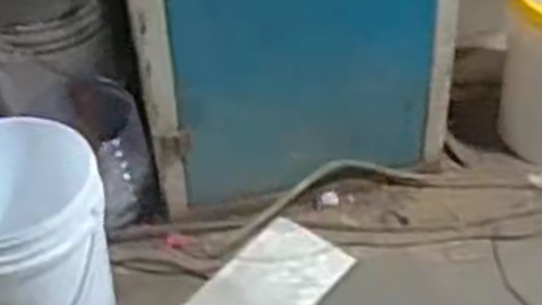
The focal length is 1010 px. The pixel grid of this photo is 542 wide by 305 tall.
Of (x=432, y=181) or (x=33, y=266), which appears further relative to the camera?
(x=432, y=181)

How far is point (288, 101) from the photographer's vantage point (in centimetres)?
201.5

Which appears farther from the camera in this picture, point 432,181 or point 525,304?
point 432,181

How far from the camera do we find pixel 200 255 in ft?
6.641

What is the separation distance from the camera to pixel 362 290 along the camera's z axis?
1.943 meters

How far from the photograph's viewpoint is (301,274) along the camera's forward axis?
196.4 cm

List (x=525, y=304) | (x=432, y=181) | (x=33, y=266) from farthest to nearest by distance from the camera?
(x=432, y=181), (x=525, y=304), (x=33, y=266)

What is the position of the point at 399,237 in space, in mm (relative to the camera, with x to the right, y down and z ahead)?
(260, 172, 2028)

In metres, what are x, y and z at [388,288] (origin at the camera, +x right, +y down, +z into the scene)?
(0.228, 0.264, 1.948)

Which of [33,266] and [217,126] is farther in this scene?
[217,126]

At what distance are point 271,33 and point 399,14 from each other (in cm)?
25.2

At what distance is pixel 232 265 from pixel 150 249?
7.16 inches

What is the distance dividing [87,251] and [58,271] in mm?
60

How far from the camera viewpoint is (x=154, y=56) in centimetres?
182.8

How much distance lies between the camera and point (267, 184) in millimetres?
2087

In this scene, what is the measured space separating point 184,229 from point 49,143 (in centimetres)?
46.4

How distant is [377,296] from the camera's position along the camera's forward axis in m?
1.933

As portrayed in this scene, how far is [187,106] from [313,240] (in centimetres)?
36.8

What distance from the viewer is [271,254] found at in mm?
1991

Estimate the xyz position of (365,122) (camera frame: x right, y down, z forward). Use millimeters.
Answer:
(195, -63, 2067)

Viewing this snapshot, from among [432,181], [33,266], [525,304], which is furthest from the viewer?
[432,181]

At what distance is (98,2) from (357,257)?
0.741m

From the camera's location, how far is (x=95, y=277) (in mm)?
1726
